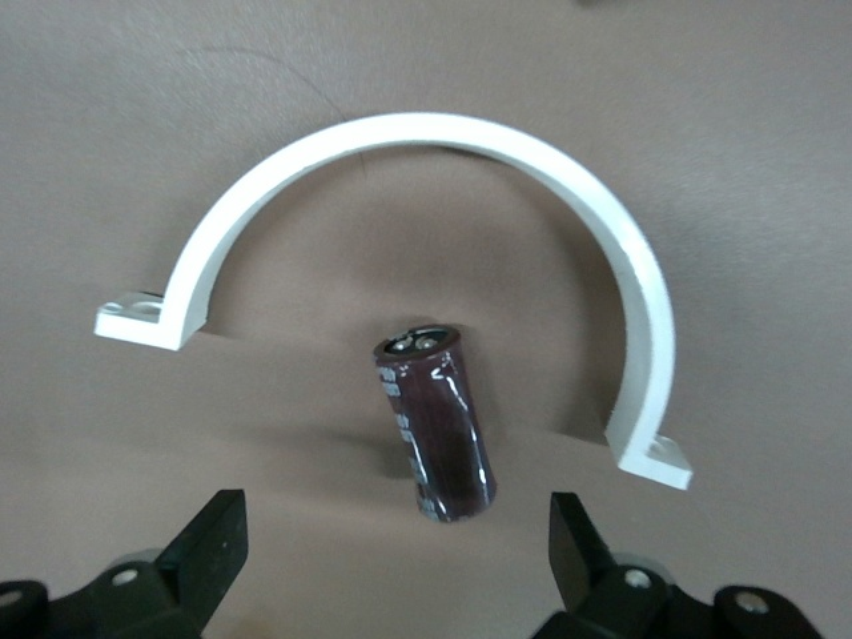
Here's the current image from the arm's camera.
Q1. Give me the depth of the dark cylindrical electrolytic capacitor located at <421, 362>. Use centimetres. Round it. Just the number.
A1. 16

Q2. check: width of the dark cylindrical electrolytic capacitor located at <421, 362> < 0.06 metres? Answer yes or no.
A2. yes

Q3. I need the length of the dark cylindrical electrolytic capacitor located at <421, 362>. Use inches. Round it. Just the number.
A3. 3

